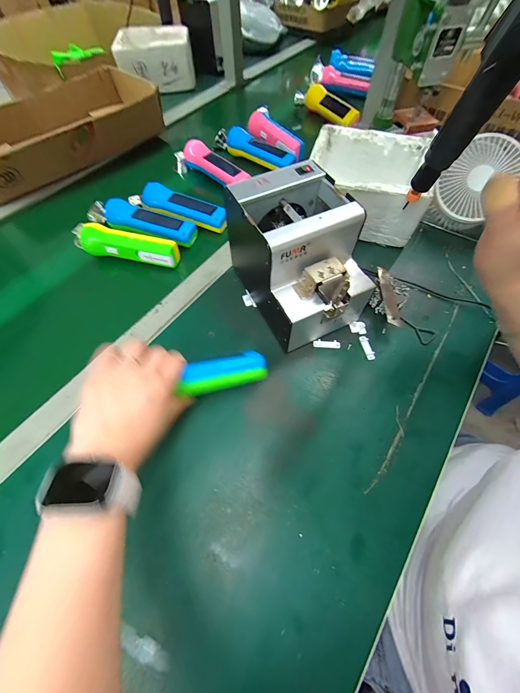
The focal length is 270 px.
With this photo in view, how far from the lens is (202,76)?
0.808 meters

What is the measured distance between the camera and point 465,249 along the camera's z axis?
46.4 cm

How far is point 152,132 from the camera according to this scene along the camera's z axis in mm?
649

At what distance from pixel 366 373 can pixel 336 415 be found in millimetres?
75

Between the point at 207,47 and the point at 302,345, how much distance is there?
904 millimetres

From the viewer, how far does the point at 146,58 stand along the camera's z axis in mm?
692

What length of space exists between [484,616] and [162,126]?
0.906m

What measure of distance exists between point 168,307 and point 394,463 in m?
0.375

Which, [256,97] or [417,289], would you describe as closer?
[417,289]

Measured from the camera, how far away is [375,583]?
0.264 m

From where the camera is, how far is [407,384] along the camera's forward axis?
1.195 feet

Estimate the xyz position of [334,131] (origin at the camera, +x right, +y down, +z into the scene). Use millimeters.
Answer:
(131, -379, 485)

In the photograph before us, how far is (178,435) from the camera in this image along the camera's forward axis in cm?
33.0

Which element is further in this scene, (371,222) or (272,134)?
(272,134)

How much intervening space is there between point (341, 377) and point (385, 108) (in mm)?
596

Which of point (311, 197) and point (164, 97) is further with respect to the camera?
point (164, 97)

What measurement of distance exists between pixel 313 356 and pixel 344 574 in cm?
23.9

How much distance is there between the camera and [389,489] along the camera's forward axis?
12.06 inches

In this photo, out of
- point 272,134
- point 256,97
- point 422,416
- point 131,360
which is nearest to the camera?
point 131,360

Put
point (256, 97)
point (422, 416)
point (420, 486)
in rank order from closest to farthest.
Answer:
point (420, 486) → point (422, 416) → point (256, 97)

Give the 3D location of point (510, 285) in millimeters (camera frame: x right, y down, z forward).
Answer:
(244, -60, 268)

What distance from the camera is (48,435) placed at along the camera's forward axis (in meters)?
0.338

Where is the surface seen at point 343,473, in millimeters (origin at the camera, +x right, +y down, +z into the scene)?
(96, 146, 316)
